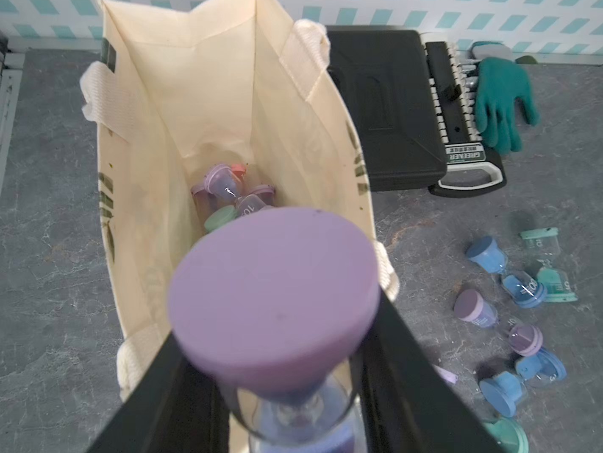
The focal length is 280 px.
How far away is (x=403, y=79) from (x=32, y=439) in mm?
667

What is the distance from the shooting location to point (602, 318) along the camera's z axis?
52.8cm

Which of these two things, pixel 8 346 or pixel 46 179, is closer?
pixel 8 346

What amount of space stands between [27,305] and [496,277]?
0.678m

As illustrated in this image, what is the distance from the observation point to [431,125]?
17.26 inches

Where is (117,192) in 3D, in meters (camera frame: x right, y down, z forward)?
(-0.118, -0.020, 0.169)

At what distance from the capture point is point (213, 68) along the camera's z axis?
0.781 feet

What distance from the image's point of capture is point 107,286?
37.6cm

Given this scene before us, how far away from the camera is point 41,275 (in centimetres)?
36.0

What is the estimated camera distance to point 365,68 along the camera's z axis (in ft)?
1.478

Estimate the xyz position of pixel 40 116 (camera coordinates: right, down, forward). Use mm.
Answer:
(-435, -172, 423)

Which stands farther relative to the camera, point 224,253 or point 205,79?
point 205,79

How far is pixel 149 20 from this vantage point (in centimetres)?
18.7

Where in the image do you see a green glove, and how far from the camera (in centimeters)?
[502,99], 50.6 centimeters

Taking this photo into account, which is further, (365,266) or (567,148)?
(567,148)

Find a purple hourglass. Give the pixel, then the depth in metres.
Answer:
(273,294), 0.069 metres

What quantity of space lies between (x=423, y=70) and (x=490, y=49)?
0.163 metres

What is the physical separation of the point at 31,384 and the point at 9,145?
339 millimetres

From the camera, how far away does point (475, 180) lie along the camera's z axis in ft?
1.573
